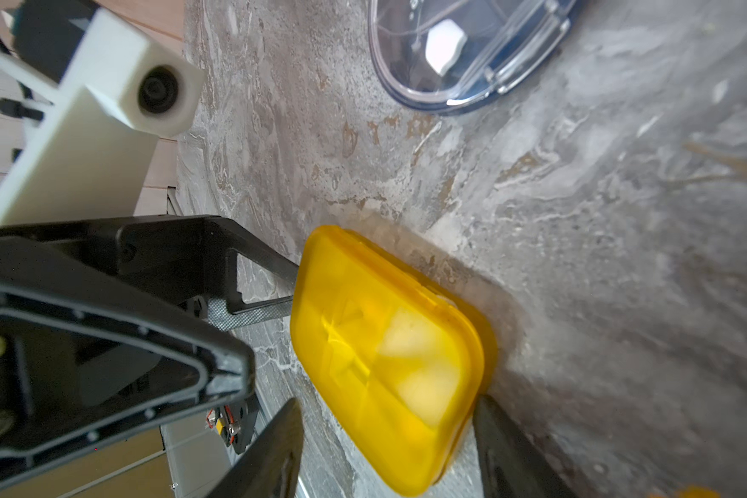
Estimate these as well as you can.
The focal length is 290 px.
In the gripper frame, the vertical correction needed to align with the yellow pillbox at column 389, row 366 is 0.01 meters up.
